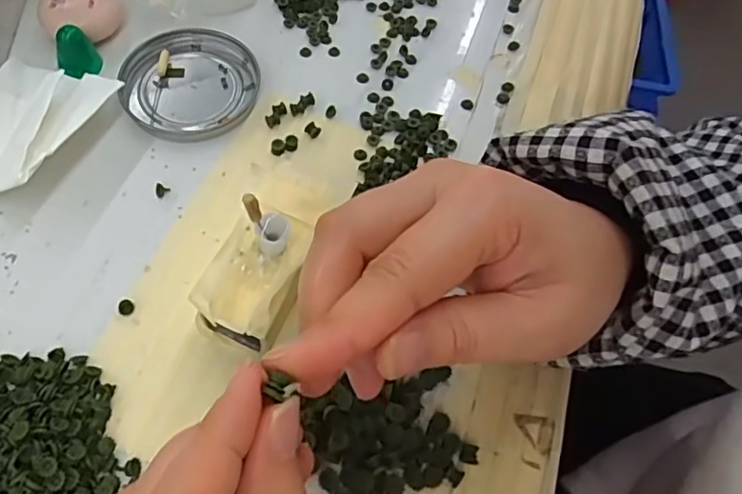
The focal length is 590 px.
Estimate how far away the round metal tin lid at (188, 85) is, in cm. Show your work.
Edges: (117, 78), (261, 78)
Physical span ≈ 8.4 cm
Span in pixels = 261 - 117 = 144 px
Distance from the camera = focal length * physical span / span in pixels = 590 * 8.4 / 144 = 34.4 cm
